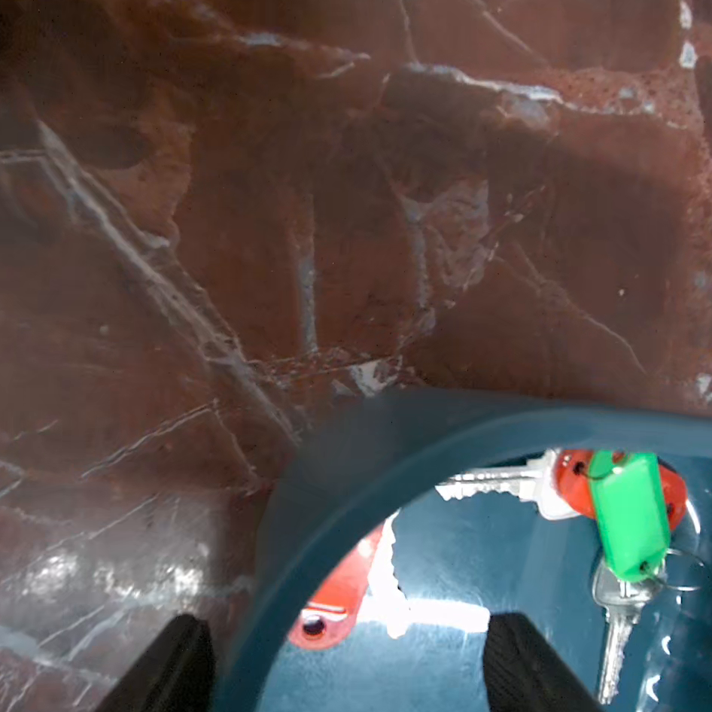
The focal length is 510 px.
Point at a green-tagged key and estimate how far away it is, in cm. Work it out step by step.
Location: (629, 499)
Edges: (597, 520), (666, 507)
Apparent size = √((666 - 597)² + (520 - 507)²) = 70 px
True size ≈ 2.1 cm
Depth = focal length × true size / apparent size = 510 × 2.1 / 70 = 15.3 cm
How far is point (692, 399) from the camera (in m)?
0.158
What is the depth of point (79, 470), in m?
0.122
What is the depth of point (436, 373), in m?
0.138
